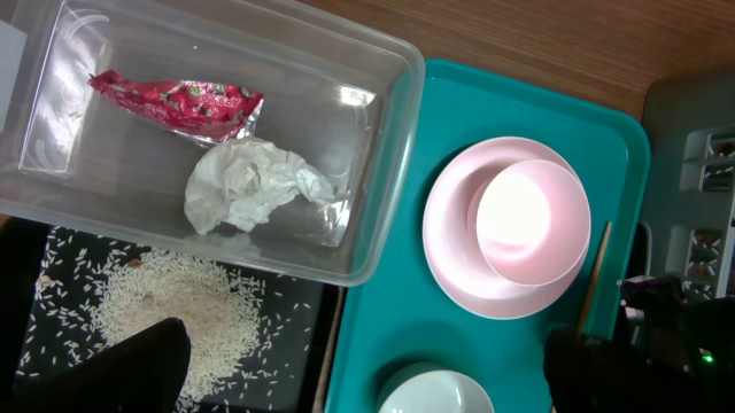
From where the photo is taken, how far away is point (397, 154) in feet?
0.905

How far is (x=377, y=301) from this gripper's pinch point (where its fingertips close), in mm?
291

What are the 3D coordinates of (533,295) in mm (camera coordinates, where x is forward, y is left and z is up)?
(398, -175, -94)

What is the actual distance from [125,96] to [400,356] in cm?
34.4

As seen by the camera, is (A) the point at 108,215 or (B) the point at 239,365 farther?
(B) the point at 239,365

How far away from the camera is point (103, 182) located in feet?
1.092

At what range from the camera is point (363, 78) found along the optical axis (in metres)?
0.361

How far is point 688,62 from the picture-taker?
0.440 meters

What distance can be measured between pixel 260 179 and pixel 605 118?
0.375 metres

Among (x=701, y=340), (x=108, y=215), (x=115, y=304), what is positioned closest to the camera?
(x=701, y=340)

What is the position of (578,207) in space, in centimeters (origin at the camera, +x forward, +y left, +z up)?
(37.9, -21.3, 0.0)

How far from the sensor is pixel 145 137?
33.8cm

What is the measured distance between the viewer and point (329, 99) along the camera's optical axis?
36.5 cm

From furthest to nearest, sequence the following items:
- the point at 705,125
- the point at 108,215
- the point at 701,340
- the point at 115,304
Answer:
1. the point at 705,125
2. the point at 115,304
3. the point at 108,215
4. the point at 701,340

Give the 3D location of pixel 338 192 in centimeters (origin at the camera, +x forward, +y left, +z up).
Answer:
(36.8, 3.1, 1.5)

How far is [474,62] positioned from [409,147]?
0.591 feet

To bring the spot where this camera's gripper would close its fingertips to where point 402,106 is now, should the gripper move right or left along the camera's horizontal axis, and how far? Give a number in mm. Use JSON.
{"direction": "right", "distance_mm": 27}

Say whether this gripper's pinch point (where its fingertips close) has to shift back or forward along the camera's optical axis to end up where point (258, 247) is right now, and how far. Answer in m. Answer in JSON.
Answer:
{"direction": "forward", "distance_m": 0.233}

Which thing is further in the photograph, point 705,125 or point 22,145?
point 705,125

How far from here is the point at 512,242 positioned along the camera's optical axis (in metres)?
0.399

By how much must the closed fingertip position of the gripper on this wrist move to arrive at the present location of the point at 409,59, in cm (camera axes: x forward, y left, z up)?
(18.0, -3.0, 14.4)

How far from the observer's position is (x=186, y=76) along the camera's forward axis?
13.43 inches

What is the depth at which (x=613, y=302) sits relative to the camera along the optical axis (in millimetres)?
416

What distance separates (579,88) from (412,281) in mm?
285

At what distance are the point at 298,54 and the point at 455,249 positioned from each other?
247 mm

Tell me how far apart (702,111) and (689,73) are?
53mm
